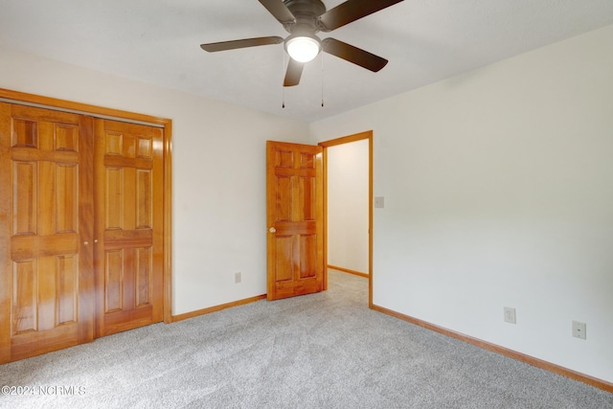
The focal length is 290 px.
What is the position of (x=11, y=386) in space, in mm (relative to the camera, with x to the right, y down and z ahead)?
(-2038, 1259, 1976)

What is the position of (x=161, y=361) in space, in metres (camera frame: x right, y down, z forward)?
(-1.16, 1.26, 2.29)

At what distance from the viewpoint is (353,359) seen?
2312 mm

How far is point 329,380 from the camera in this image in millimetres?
2039

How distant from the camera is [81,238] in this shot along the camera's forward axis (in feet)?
8.40

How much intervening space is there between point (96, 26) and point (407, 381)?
3286mm

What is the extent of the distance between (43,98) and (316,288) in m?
3.53

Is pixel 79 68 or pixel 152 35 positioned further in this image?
pixel 79 68

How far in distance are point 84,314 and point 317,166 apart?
119 inches

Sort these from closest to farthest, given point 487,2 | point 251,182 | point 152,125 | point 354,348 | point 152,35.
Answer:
1. point 487,2
2. point 152,35
3. point 354,348
4. point 152,125
5. point 251,182

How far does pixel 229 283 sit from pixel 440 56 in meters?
3.18

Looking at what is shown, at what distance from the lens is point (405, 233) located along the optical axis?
3.12 meters

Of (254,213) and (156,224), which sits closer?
(156,224)

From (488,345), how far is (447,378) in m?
0.71

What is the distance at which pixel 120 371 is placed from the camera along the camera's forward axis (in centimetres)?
216

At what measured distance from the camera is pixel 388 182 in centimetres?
329

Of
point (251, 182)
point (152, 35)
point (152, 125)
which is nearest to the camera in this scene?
point (152, 35)

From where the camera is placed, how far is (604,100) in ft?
6.45

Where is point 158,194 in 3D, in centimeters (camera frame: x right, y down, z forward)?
(-155, -10, 299)

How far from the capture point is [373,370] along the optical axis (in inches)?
85.5

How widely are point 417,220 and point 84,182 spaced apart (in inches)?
127

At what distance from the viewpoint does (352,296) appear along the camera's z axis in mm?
3900

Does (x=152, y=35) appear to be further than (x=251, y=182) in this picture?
No
